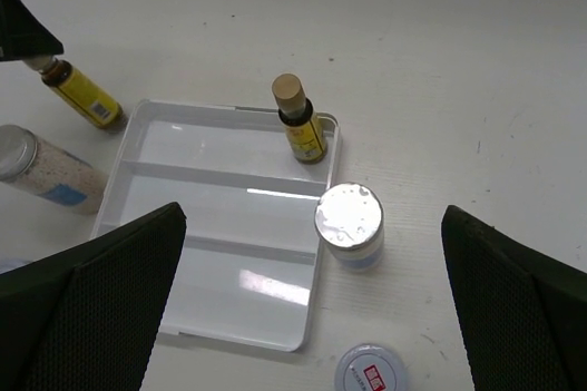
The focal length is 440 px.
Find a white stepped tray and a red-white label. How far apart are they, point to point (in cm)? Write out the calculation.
White stepped tray: pixel (222, 162), depth ~ 56.1 cm
Red-white label: pixel (372, 375), depth ~ 36.9 cm
Difference in the image plane ~ 25.4 cm
Depth difference = 56.1 - 36.9 = 19.2 cm
Distance = sqrt(difference in the image plane**2 + depth difference**2) = sqrt(25.4**2 + 19.2**2) = 31.8 cm
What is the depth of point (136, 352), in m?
0.11
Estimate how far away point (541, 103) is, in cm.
54.1
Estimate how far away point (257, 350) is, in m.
0.48
